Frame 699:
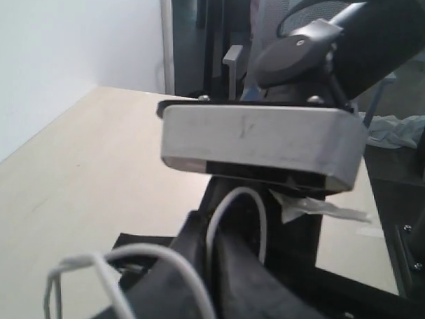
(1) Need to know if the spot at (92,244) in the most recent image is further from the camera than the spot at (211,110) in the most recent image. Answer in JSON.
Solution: {"estimate": true}
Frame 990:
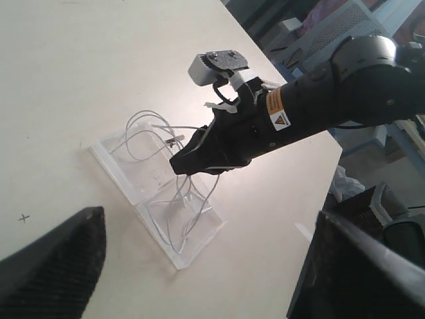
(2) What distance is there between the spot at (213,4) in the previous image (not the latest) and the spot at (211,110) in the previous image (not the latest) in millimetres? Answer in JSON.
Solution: {"estimate_mm": 2386}
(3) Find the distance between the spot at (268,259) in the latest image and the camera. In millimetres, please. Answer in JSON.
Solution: {"estimate_mm": 493}
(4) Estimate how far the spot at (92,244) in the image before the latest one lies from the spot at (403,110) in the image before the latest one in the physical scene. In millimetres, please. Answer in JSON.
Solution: {"estimate_mm": 2499}
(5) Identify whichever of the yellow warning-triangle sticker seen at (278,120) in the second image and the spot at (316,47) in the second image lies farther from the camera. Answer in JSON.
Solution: {"estimate": "spot at (316,47) in the second image"}
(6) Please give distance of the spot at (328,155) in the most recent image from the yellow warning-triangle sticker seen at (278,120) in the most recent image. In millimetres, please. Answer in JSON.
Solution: {"estimate_mm": 550}
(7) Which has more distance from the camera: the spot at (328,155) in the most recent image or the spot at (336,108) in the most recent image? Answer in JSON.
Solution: {"estimate": "spot at (328,155) in the most recent image"}
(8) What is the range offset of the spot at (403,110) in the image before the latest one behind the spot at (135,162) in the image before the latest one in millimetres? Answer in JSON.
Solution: {"estimate_mm": 1765}
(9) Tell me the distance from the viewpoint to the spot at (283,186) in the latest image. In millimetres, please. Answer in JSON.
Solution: {"estimate_mm": 616}
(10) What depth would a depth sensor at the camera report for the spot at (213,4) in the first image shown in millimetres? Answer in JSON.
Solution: {"estimate_mm": 2282}
